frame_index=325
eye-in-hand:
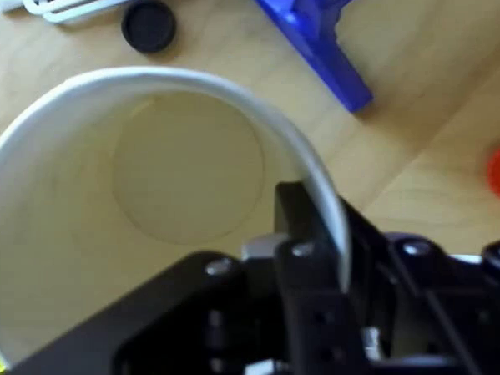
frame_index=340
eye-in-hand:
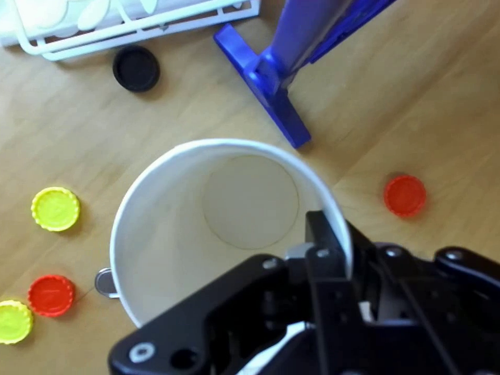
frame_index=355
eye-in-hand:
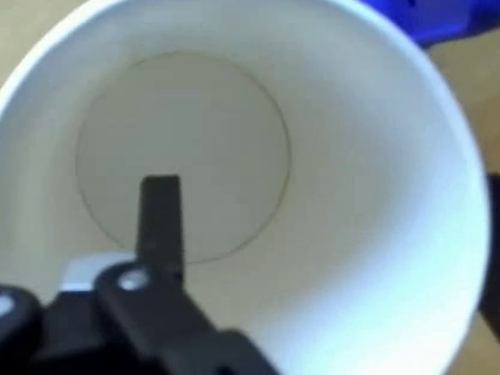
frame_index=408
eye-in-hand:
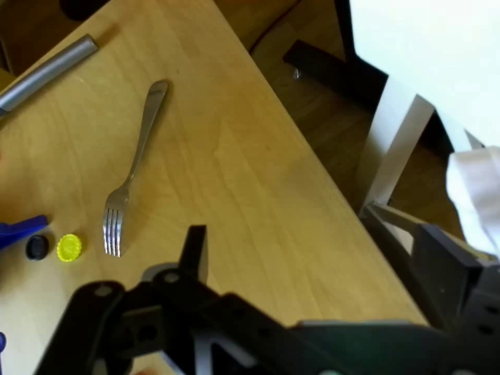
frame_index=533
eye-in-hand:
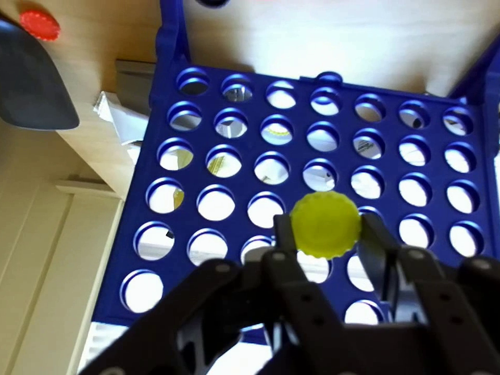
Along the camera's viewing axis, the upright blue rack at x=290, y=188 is 26.1 cm out.
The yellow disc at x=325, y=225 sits 16.1 cm from the camera.
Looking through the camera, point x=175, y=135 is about 26.9 cm away.
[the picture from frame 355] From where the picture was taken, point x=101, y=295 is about 12.1 cm away.
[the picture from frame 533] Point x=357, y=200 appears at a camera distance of 26.2 cm.
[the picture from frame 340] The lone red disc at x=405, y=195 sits 29.3 cm from the camera.
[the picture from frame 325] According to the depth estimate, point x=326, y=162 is 35.1 cm from the camera.
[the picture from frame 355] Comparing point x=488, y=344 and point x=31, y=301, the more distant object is point x=488, y=344.
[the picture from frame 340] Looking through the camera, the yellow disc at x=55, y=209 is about 28.2 cm away.
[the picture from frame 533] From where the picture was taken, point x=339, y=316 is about 23.5 cm away.
